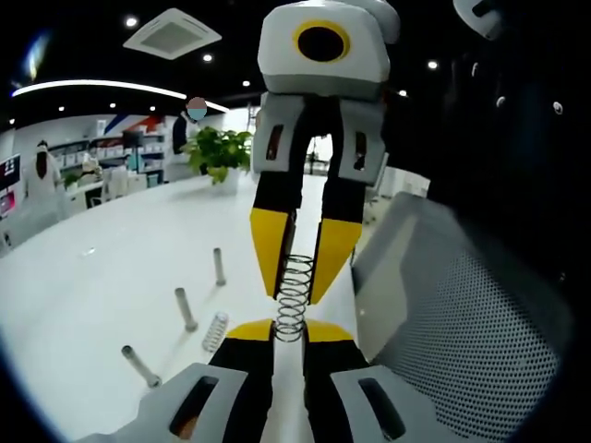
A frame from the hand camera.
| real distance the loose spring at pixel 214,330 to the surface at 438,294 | 25 cm |
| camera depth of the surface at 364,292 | 28 cm |
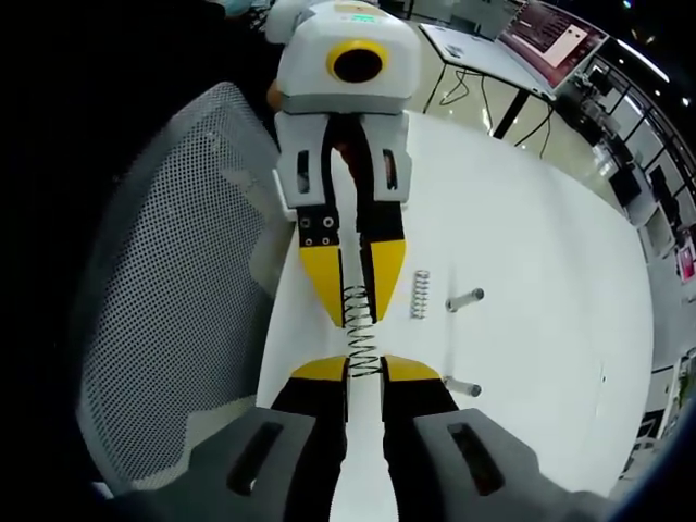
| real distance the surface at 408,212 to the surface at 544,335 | 26 cm |
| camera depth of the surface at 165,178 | 12 cm |
